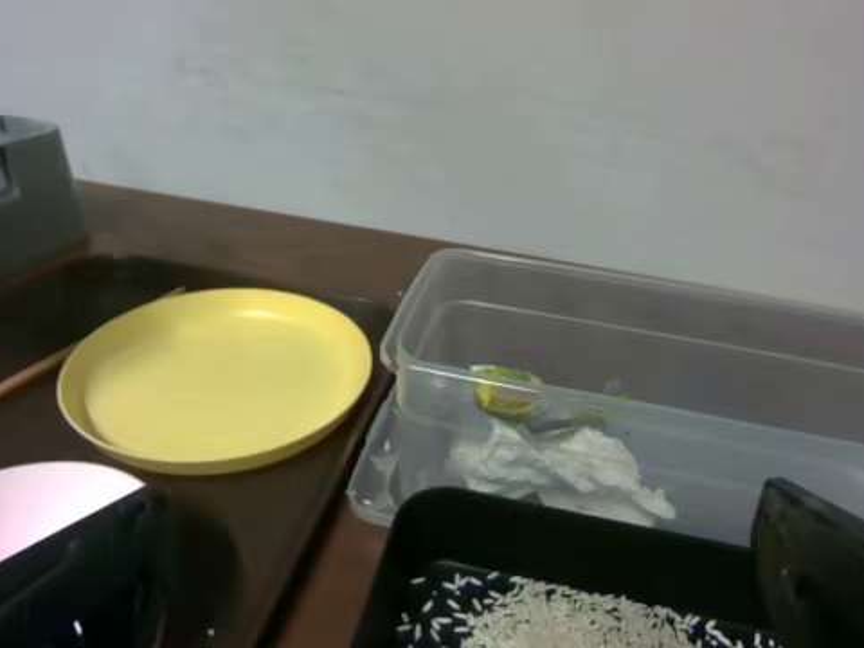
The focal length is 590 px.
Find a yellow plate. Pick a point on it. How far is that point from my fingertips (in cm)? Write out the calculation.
Where the fingertips would meet: at (452, 535), depth ≈ 9.5 cm
Yellow plate: at (213, 380), depth ≈ 37.8 cm
Forward = object depth − fingertip depth = 37.8 − 9.5 = 28.3 cm
Right of the fingertips ≈ -15.6 cm
Down from the fingertips ≈ 0.4 cm
Straight-line distance = √(forward² + right² + down²) = √(28.3² + (-15.6)² + 0.4²) = 32.3 cm
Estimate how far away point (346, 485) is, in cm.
31.8
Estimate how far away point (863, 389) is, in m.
0.34
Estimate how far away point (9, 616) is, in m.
0.07
